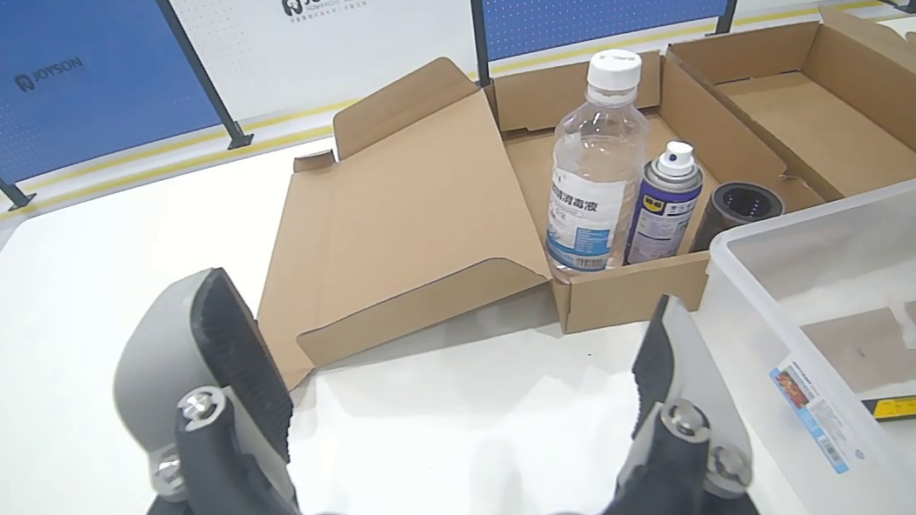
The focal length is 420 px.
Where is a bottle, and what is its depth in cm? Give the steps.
Position in the image: (595, 181)
Opposite edges: (553, 157), (644, 165)
Apparent size = √((644 - 553)² + (165 - 157)²) = 91 px
True size ≈ 6.1 cm
Depth = focal length × true size / apparent size = 420 × 6.1 / 91 = 28.2 cm
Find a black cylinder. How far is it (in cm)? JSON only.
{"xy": [745, 209], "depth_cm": 31.9}
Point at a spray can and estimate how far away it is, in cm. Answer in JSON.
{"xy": [665, 205], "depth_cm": 30.6}
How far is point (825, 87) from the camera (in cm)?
50.1
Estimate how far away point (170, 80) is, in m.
2.166
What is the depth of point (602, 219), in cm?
29.8
